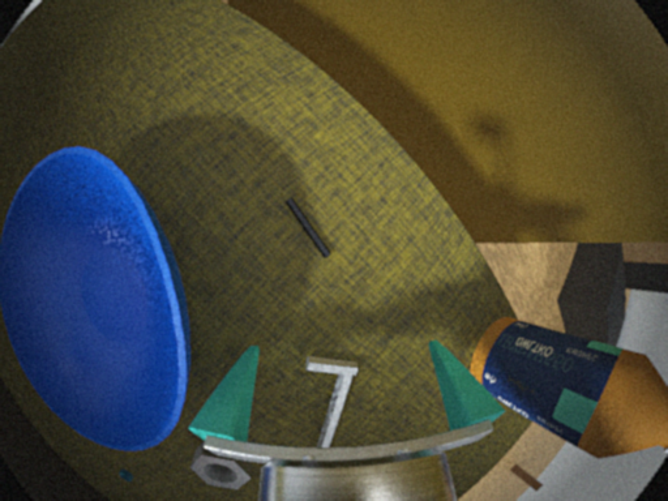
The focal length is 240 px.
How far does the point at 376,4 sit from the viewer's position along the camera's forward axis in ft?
1.00

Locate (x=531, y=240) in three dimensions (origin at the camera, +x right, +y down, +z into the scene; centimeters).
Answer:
(51.9, -2.6, 49.2)

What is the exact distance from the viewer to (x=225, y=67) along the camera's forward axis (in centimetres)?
12.2

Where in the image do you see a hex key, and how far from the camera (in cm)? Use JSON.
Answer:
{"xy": [337, 394], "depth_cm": 13.4}

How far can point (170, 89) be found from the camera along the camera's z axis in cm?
11.4

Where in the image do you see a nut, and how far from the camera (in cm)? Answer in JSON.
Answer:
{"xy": [219, 471], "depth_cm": 11.4}

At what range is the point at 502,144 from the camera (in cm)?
38.3

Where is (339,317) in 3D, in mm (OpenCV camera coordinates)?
(4, 40, 141)

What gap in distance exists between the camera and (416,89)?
0.45 metres

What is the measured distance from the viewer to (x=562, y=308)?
104.6 cm

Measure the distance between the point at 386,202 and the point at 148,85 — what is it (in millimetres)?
193

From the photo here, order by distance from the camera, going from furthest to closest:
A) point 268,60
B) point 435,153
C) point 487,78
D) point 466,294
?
point 435,153 > point 487,78 > point 466,294 > point 268,60

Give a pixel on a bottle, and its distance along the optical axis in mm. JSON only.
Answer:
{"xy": [552, 373], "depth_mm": 94}

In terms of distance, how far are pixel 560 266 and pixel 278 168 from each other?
1.76 m

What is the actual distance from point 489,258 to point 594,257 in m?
1.05

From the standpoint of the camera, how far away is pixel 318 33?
0.47 metres

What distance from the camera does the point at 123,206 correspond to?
95 millimetres

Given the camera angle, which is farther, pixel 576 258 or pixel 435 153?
pixel 576 258

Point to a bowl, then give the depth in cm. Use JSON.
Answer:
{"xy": [95, 302], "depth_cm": 10.3}

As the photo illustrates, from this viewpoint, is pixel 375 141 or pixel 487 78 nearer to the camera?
pixel 375 141

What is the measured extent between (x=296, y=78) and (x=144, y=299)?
0.557 feet
